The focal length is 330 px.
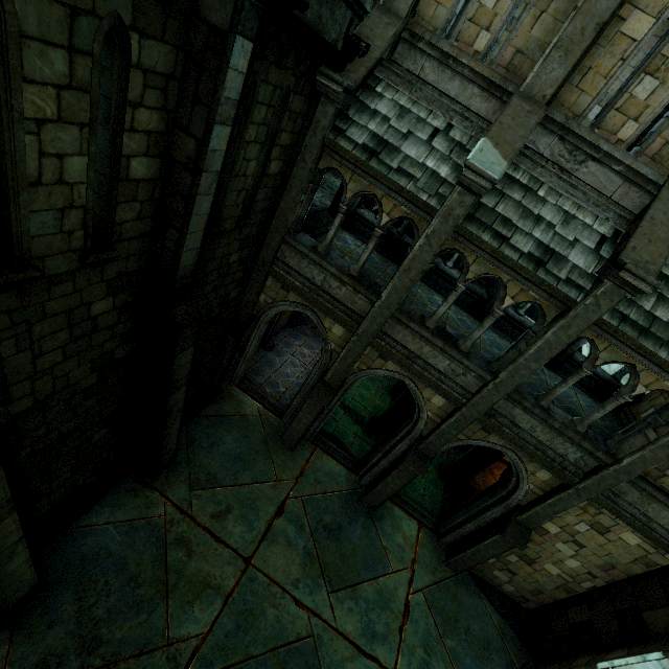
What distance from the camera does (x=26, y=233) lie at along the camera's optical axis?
345 cm

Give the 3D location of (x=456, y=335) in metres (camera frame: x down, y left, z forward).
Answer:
(0.02, -3.98, 10.92)

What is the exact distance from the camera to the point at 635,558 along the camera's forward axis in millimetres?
8352

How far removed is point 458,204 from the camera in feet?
21.0

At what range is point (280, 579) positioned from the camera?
8.16 metres

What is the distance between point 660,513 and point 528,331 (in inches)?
211

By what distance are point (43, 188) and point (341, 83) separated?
506 cm

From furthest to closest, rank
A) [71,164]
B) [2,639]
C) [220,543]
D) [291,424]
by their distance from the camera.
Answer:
[291,424], [220,543], [2,639], [71,164]

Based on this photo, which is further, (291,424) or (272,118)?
(291,424)

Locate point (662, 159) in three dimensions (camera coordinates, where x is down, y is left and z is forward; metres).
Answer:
(-3.25, -6.08, 6.20)

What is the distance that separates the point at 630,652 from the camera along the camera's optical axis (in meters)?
7.47

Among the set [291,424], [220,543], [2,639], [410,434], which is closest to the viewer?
[2,639]

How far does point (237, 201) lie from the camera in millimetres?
6430

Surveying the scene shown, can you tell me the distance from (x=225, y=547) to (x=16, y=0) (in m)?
9.48

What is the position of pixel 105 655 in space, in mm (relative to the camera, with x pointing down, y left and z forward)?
(5814, 4150, 6051)

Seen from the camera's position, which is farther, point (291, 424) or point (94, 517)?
point (291, 424)

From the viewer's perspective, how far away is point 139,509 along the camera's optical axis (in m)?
7.86

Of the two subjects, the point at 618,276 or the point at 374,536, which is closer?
the point at 618,276

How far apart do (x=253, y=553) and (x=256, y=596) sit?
2.85ft

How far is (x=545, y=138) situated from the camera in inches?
262

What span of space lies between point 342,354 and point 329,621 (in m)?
6.40

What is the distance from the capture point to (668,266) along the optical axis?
652cm

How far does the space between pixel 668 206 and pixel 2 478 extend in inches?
434
